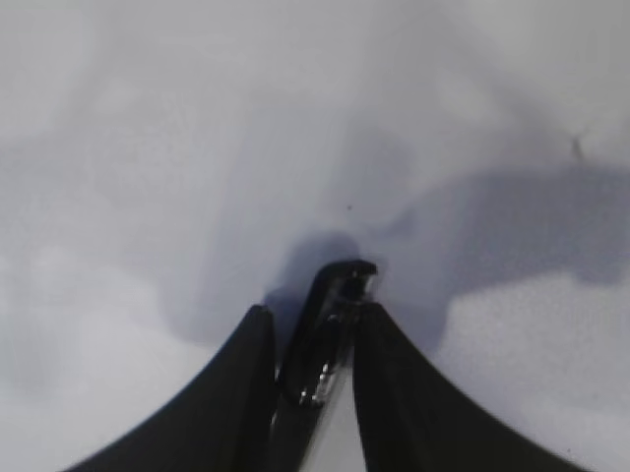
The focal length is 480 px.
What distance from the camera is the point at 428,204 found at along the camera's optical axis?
11.0 cm

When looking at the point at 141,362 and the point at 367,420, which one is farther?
the point at 141,362

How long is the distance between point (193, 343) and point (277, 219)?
0.131 feet

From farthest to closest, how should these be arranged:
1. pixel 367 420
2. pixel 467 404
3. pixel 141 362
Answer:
pixel 141 362 > pixel 367 420 > pixel 467 404

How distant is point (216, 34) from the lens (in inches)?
4.12

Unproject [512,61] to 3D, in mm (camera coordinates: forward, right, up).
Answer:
(101, 40, 32)

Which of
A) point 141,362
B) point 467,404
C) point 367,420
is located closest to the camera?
point 467,404

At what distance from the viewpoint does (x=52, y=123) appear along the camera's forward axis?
0.113 m

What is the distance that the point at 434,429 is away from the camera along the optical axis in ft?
0.225

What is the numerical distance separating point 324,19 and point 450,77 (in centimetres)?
2.9

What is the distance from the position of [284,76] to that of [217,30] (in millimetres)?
17

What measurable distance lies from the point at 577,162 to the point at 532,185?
1.0 cm

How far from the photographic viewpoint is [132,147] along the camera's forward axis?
4.44 inches

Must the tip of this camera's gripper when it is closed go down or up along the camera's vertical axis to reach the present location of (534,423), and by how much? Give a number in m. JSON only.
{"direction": "down", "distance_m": 0.026}

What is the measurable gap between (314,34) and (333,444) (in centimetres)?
10.2

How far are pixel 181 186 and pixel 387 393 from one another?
0.066m

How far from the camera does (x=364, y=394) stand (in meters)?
0.103

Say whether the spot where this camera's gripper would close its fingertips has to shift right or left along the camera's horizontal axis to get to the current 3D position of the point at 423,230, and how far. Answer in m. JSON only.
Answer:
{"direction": "right", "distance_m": 0.026}

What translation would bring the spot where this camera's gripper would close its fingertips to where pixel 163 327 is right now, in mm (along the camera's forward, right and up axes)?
(3, -38, -3)

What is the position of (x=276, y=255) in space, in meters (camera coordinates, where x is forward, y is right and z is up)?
(0.116, -0.010, -0.009)

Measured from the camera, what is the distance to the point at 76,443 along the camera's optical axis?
13.5cm

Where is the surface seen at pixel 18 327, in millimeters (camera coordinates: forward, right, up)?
(128, -78, -29)

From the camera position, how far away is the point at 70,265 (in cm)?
12.2

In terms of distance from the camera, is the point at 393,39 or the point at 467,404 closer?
the point at 467,404

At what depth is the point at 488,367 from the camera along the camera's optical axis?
0.388 feet

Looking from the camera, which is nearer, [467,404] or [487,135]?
[467,404]

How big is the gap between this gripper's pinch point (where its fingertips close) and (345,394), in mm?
22
